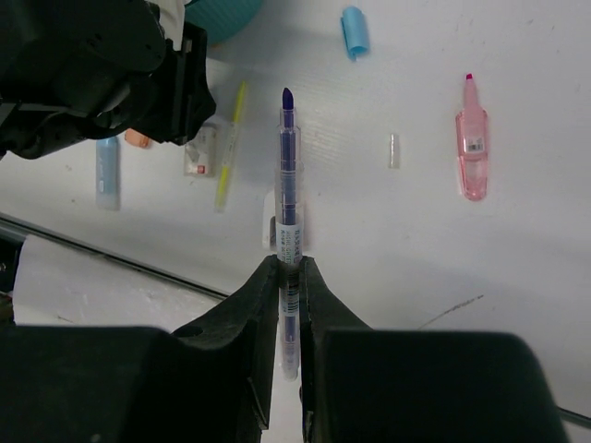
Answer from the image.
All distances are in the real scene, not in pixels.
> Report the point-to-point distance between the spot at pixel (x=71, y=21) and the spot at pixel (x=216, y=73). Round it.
25 centimeters.
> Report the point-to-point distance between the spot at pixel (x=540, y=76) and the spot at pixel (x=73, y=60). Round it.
37 centimeters.
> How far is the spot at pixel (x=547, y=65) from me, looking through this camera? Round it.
33 centimeters.
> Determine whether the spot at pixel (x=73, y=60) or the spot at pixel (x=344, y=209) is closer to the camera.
The spot at pixel (x=73, y=60).
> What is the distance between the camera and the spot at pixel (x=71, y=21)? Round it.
15 centimeters.
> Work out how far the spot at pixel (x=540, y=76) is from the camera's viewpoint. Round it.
33 centimeters.
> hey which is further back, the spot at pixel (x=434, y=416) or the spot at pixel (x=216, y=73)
The spot at pixel (x=216, y=73).
